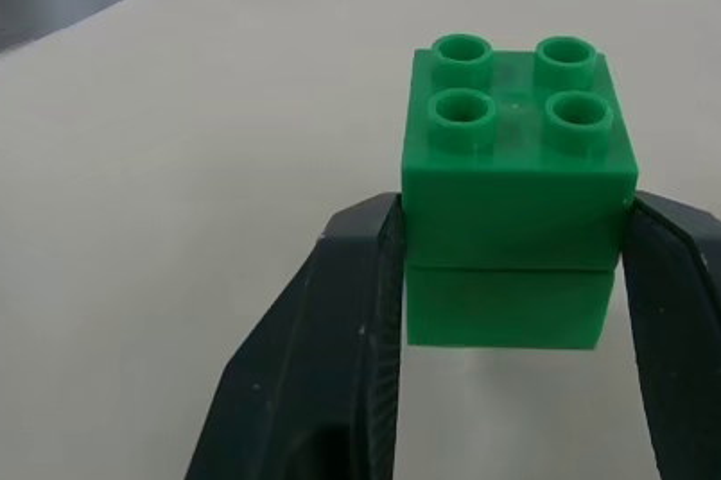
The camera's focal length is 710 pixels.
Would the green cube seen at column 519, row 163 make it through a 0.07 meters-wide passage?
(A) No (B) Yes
(B) Yes

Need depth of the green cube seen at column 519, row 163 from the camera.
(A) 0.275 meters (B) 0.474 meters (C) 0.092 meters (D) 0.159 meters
(C) 0.092 meters

